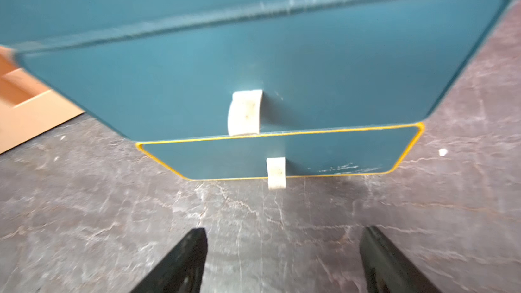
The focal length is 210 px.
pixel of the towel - not in the image
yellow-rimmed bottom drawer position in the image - (325, 156)
